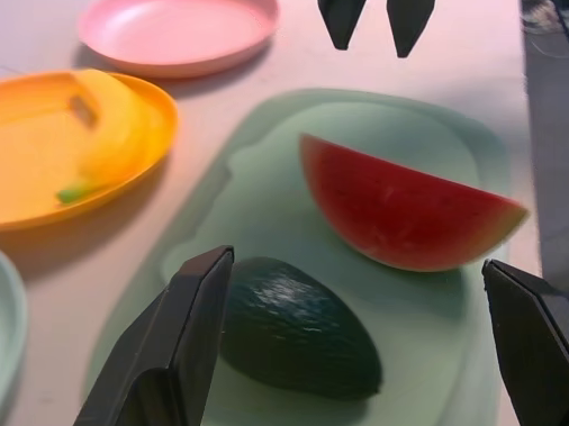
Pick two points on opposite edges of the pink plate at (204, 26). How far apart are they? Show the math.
Physical span ≈ 19.1 cm
Endpoints: (79, 26), (276, 26)
Apparent span = 276 − 79 = 197 px
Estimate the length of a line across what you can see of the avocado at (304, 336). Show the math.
Physical span ≈ 4.8 cm
Endpoints: (293, 392), (315, 281)
Apparent span = √((315 − 293)² + (392 − 281)²) = 113 px
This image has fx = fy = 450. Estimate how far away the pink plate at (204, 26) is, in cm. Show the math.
Distance = focal length × physical span ÷ apparent span = 450 × 19.1 ÷ 197 = 43.6 cm
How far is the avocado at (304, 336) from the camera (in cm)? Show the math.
Distance = focal length × physical span ÷ apparent span = 450 × 4.8 ÷ 113 = 19.1 cm
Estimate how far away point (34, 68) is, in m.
0.433
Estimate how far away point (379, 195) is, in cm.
23.2
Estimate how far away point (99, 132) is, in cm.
31.1
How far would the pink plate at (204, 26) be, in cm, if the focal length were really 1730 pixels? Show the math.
Distance = focal length × physical span ÷ apparent span = 1730 × 19.1 ÷ 197 = 167.7 cm
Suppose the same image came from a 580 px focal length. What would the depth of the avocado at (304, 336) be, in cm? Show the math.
Distance = focal length × physical span ÷ apparent span = 580 × 4.8 ÷ 113 = 24.6 cm
